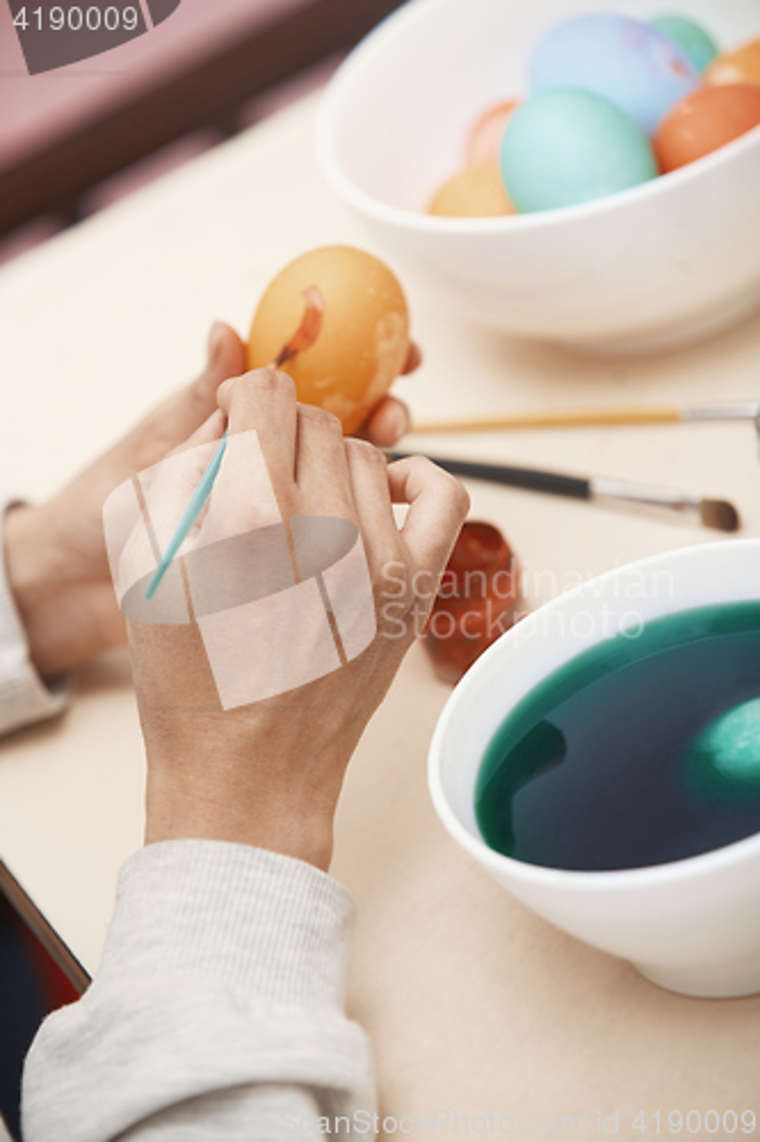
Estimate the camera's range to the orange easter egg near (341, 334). ~19.5 inches.
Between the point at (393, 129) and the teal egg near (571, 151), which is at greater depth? The point at (393, 129).
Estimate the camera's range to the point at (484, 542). ~19.1 inches.
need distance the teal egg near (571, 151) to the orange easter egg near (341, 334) ~3.7 inches.
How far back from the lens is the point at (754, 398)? ~20.5 inches.
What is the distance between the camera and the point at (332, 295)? ~19.6 inches.
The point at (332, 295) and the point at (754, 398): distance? ~5.6 inches.
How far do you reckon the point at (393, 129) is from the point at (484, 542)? ~7.3 inches.
